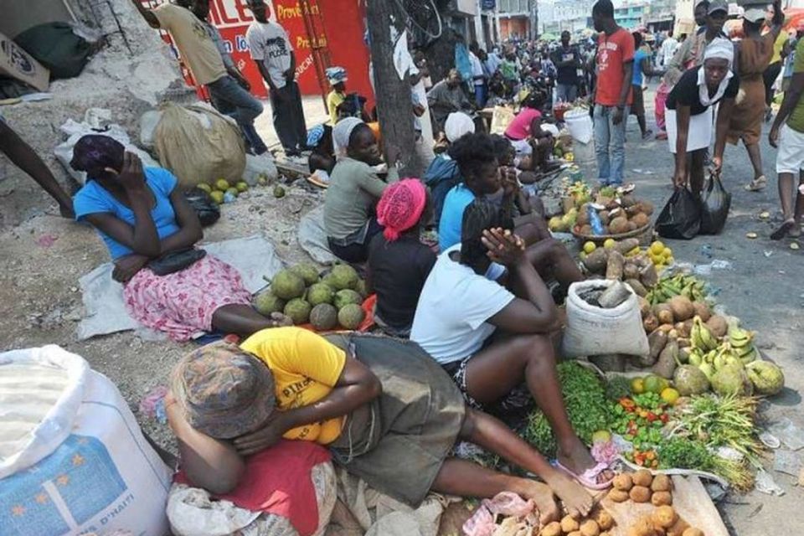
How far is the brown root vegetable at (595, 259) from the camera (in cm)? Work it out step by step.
Opposite edges: (598, 247), (598, 274)
Real size ≈ 19.7 cm
Apparent size = 274 − 247 = 27 px
Focal length ≈ 510 px
Depth = focal length × real size / apparent size = 510 × 19.7 / 27 = 372.1 cm
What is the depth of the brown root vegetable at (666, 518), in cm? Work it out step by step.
Opposite edges: (650, 517), (679, 517)
Real size ≈ 11.9 cm
Apparent size = 679 − 650 = 29 px
Depth = focal length × real size / apparent size = 510 × 11.9 / 29 = 209.3 cm
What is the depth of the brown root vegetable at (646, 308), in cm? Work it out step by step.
Opposite edges: (641, 297), (645, 319)
Real size ≈ 13.5 cm
Apparent size = √((645 − 641)² + (319 − 297)²) = 22 px
Depth = focal length × real size / apparent size = 510 × 13.5 / 22 = 313.0 cm
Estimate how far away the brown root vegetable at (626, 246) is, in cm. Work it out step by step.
Opposite edges: (614, 248), (639, 241)
Real size ≈ 20.5 cm
Apparent size = √((639 − 614)² + (248 − 241)²) = 26 px
Depth = focal length × real size / apparent size = 510 × 20.5 / 26 = 402.1 cm
